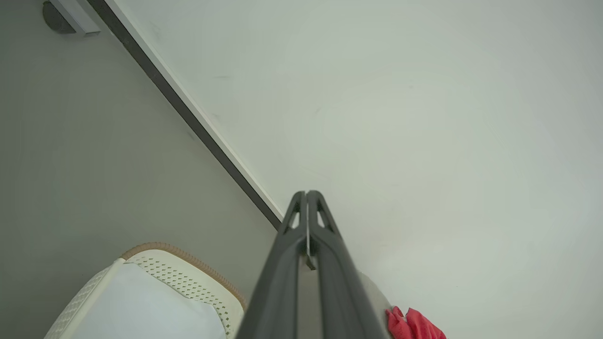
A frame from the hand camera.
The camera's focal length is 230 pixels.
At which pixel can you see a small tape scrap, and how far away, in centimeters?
Not in this picture
Distance from camera: which is greater, the spot at pixel (222, 315) or the spot at pixel (436, 283)?
The spot at pixel (436, 283)
